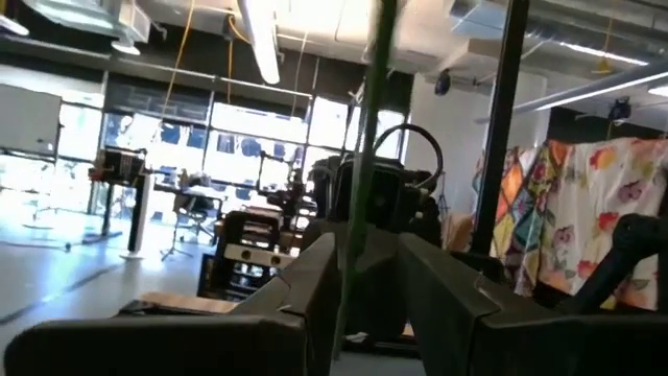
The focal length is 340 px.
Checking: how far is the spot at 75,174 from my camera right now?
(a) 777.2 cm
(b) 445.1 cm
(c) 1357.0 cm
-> (b) 445.1 cm
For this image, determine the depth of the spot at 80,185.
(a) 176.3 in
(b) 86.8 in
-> (a) 176.3 in
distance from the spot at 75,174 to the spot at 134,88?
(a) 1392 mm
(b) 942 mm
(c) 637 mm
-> (a) 1392 mm
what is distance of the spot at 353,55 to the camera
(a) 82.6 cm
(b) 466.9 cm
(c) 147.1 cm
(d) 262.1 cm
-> (b) 466.9 cm
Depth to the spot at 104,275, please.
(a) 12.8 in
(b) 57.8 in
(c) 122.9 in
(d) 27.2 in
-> (c) 122.9 in
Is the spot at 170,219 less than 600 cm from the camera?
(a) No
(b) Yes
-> (b) Yes
